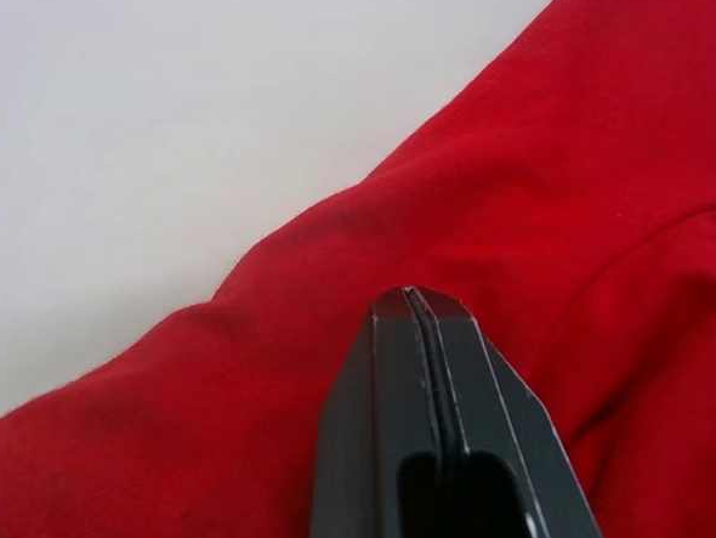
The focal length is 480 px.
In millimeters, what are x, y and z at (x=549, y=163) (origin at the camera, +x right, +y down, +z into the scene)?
(46, -25, 114)

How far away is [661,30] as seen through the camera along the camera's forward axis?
5.29 inches

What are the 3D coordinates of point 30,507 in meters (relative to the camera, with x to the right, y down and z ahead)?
(-0.046, 0.034, 0.067)

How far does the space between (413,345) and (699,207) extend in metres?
0.086

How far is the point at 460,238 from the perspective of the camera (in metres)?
0.106

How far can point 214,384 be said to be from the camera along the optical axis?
8.5 centimetres

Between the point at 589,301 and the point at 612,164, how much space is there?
0.134 feet

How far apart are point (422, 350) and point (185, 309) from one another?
5.6cm

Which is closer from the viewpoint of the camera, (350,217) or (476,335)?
(476,335)

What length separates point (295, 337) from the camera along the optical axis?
0.303 feet

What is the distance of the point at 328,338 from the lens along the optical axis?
9.4 cm

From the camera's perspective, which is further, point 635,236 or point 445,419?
point 635,236

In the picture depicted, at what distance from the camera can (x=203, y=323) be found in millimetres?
92

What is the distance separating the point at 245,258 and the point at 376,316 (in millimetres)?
49

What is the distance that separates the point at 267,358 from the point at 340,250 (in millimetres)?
27

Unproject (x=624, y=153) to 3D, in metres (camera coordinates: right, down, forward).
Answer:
(0.067, -0.029, 0.119)

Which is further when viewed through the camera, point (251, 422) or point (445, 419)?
point (251, 422)

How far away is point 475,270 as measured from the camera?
0.103 m

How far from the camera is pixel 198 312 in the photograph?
0.311 ft

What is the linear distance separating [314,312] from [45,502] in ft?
0.169

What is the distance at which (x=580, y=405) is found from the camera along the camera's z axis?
85 millimetres
